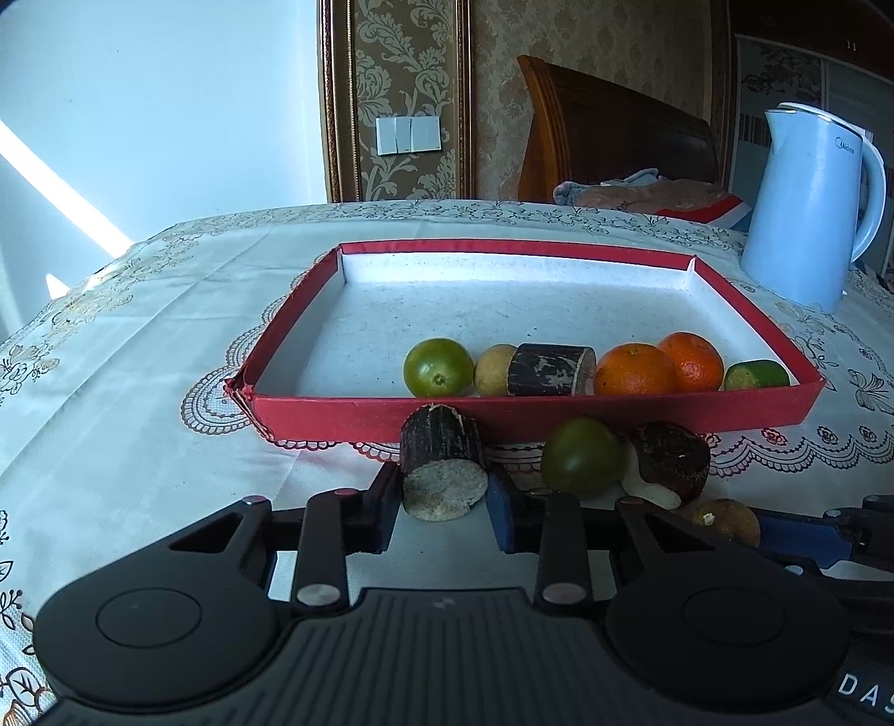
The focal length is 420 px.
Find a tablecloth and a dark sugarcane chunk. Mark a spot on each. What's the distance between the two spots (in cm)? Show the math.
Tablecloth: pixel (140, 391), depth ~ 22.4 cm
Dark sugarcane chunk: pixel (443, 467), depth ~ 13.8 cm
Gap across the image ~ 20.0 cm
Depth gap = 22.4 - 13.8 = 8.6 cm
Distance = sqrt(gap across the image**2 + depth gap**2) = sqrt(20.0**2 + 8.6**2) = 21.8 cm
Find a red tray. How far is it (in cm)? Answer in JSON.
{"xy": [531, 411], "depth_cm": 16.9}
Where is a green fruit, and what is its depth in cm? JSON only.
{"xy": [581, 455], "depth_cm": 15.3}
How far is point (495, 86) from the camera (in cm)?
99.8
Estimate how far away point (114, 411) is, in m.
0.207
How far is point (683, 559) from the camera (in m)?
0.062
